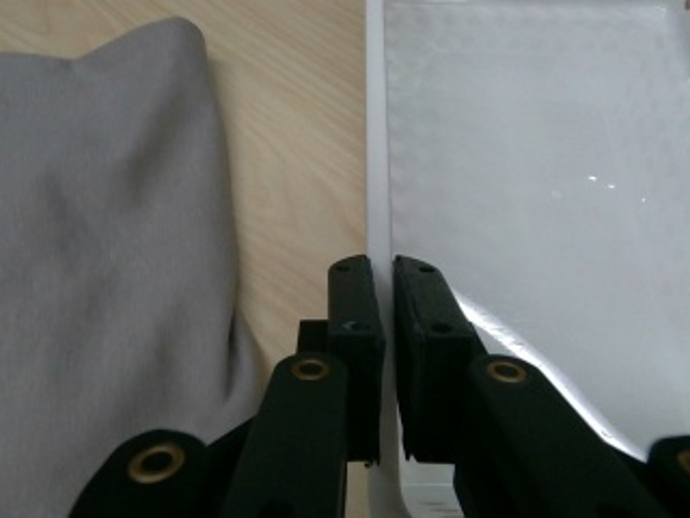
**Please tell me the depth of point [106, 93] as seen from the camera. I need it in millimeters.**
around 204 millimeters

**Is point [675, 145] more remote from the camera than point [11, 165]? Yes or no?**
yes

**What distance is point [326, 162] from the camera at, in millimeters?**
around 214 millimeters

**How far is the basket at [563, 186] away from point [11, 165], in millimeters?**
around 229 millimeters

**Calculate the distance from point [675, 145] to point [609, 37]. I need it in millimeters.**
around 69 millimeters

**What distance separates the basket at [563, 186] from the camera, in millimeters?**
around 210 millimeters

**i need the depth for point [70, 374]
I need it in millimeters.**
around 147 millimeters

